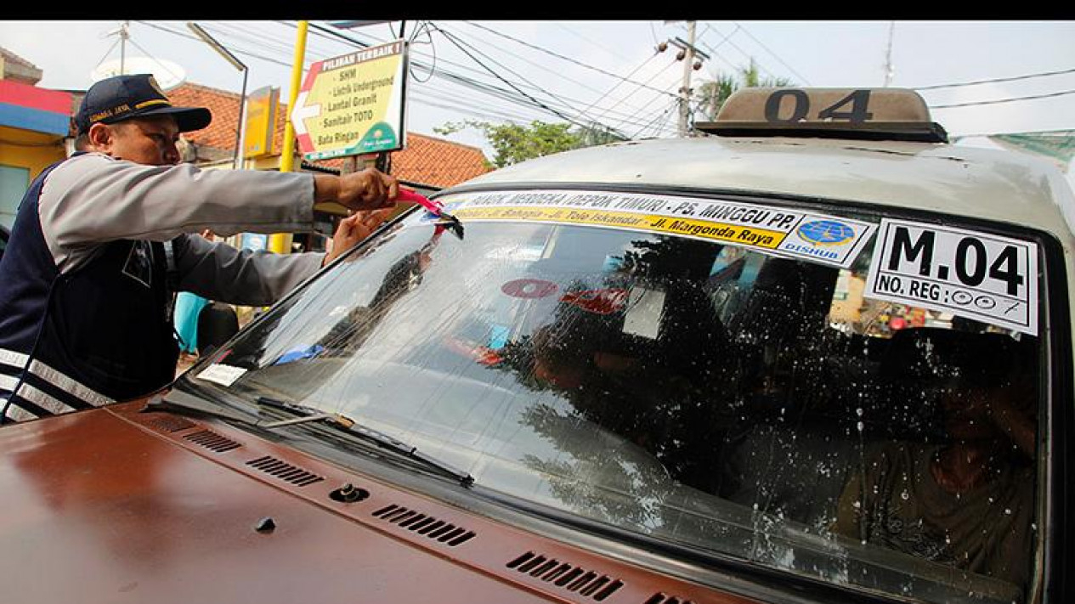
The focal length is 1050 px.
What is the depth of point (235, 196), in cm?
180.0
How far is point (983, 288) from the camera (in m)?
1.447
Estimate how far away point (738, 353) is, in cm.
159.4
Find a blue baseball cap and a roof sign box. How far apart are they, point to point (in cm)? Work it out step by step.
Blue baseball cap: at (133, 104), depth ≈ 202.0 cm
Roof sign box: at (827, 114), depth ≈ 219.1 cm
Difference across the image ≈ 138.3 cm
Depth difference = 219.1 - 202.0 = 17.1 cm
Distance = √(difference across the image² + depth difference²) = √(138.3² + 17.1²) = 139.4 cm
